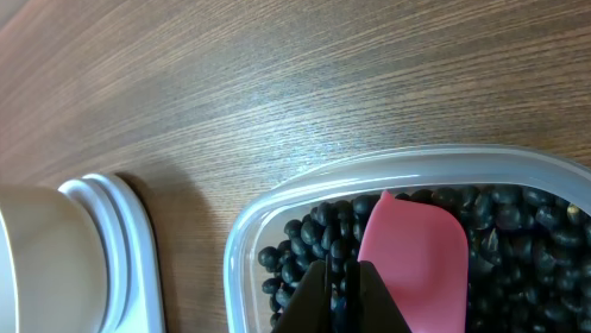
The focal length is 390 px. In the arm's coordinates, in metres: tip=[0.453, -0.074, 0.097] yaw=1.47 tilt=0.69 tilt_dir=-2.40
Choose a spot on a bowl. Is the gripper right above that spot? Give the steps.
Bowl: pixel (403, 169)
Spot straight below the gripper: (461, 213)
Gap right in the picture ≈ 0.000 m
Gap up in the picture ≈ 0.025 m
Picture right, in the arm's axes = (cos(yaw), sin(yaw)) = (cos(1.47), sin(1.47)) = (0.101, 0.995)
Picture up, in the arm's axes = (-sin(yaw), cos(yaw)) = (-0.995, 0.101)
Move = gap right × picture right + gap up × picture up = 0.000 × (0.101, 0.995) + 0.025 × (-0.995, 0.101) = (-0.025, 0.003) m
Target = tip + move = (0.453, -0.074) + (-0.025, 0.003) = (0.428, -0.071) m
Distance to move = √((-0.025)² + 0.003²) = 0.025 m
Lined up (within 0.02 m)? 0.025 ≥ 0.02, so no
